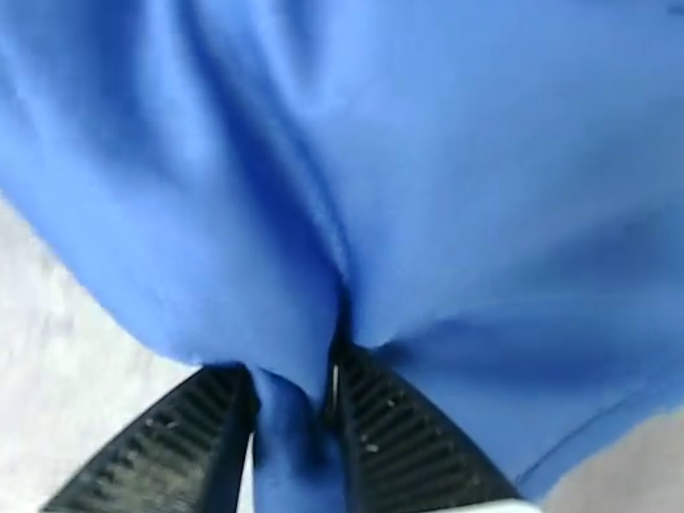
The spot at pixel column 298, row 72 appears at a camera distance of 5in.
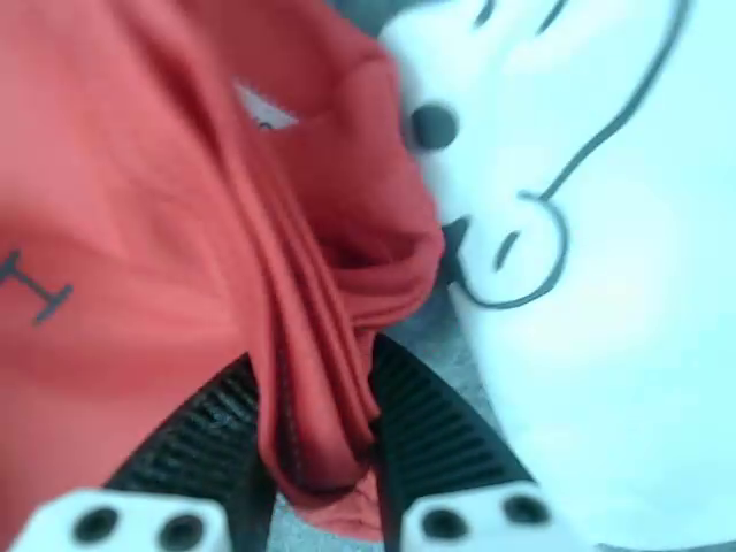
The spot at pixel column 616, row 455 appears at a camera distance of 5in.
